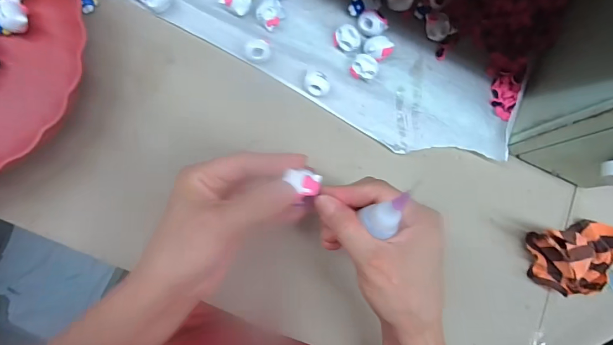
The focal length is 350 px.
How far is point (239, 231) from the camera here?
8.89 inches

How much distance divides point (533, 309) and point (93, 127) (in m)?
0.456

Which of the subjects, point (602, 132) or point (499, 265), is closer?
point (602, 132)

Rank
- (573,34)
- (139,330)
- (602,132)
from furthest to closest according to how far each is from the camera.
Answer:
(573,34) → (602,132) → (139,330)

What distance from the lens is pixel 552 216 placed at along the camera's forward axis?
0.370 m

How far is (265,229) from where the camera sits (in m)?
0.287

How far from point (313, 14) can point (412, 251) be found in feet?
0.811

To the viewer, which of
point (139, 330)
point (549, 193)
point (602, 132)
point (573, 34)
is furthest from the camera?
point (549, 193)

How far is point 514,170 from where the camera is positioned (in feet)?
1.187

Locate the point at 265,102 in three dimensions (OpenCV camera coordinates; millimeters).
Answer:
(-47, -81, 400)

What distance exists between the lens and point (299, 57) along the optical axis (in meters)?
0.342

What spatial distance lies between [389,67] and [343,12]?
0.070 metres

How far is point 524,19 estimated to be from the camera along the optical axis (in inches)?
13.95

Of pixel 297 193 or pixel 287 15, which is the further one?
pixel 287 15

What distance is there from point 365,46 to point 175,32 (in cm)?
18.1

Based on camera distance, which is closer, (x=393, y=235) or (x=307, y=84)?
(x=393, y=235)

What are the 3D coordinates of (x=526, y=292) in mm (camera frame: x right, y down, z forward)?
(222, 120, 349)

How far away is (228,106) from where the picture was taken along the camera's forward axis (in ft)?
1.264

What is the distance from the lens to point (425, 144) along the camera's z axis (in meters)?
0.353

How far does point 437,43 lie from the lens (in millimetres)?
349

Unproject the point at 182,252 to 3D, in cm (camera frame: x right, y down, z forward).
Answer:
(-7.5, 4.9, 21.1)

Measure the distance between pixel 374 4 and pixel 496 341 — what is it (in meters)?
0.362

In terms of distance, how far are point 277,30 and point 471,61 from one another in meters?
0.202
